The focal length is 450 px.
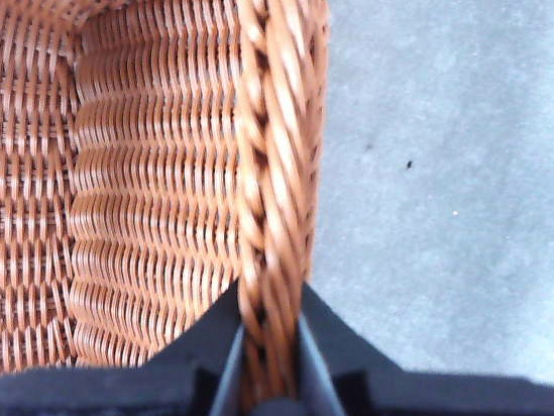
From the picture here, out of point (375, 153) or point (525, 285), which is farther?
point (375, 153)

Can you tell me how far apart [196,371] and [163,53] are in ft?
0.540

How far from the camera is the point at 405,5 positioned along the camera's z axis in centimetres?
25.8

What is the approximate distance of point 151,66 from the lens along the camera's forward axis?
0.202m

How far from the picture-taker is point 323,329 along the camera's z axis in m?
0.096

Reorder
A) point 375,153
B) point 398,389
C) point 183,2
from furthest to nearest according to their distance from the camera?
point 375,153, point 183,2, point 398,389

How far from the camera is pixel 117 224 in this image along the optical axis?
213 millimetres

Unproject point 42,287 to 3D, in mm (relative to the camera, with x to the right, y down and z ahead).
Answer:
(-116, 39, 227)

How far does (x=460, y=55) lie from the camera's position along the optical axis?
0.807ft

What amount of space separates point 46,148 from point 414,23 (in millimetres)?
208

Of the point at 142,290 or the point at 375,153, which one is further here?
the point at 375,153

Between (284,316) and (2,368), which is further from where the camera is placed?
(2,368)

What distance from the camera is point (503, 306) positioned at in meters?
0.232

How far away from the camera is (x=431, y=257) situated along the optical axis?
0.244m

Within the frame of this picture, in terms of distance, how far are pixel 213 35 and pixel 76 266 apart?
5.23 inches

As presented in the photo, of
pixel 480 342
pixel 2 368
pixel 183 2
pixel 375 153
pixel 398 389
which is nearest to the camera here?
pixel 398 389

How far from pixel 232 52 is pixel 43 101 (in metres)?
0.108

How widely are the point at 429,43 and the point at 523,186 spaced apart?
0.092m

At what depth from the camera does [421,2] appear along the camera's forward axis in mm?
255

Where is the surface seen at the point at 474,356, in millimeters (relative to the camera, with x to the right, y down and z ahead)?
(100, 75, 234)

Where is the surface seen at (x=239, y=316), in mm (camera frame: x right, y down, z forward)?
(-8, 24, 101)

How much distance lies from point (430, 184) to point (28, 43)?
213mm

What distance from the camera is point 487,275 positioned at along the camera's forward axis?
9.25 inches
